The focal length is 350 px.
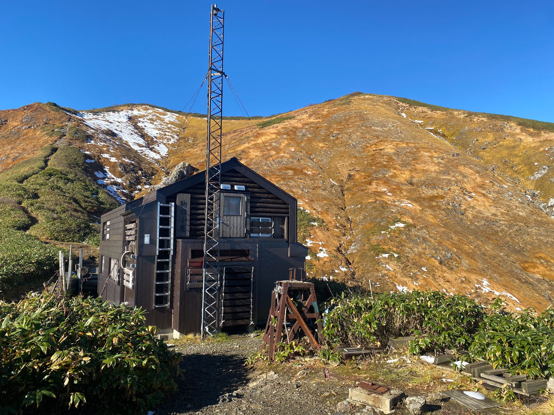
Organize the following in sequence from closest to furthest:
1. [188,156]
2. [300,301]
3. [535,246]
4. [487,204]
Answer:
[300,301], [535,246], [487,204], [188,156]

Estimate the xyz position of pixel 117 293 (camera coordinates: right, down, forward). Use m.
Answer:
(-8.35, 4.47, 18.38)

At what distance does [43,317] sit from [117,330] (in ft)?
4.87

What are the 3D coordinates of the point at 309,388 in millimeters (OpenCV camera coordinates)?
(809, 4517, 8758)

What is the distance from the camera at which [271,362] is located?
35.8 feet

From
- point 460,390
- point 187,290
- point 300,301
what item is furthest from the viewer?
point 187,290

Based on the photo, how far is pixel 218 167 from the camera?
17500mm

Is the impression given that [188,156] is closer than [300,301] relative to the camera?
No

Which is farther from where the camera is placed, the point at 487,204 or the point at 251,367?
the point at 487,204

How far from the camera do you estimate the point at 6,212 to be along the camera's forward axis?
3422 cm

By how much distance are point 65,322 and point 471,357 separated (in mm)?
9719

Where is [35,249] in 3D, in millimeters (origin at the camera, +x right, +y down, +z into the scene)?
(-16983, 2968, 24750)

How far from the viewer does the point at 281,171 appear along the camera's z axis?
45.8 metres

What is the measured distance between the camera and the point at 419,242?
32594 mm

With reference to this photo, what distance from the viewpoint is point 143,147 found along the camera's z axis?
72.2 meters

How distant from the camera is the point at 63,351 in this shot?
6.67 metres

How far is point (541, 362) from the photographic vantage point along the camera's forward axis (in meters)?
7.86

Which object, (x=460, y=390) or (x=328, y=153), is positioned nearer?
(x=460, y=390)

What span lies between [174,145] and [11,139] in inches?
1148

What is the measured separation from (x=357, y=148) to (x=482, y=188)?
18.5 m

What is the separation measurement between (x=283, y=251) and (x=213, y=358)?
24.0ft

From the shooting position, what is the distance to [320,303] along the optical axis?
1377cm

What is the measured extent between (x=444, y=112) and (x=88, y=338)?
8508cm
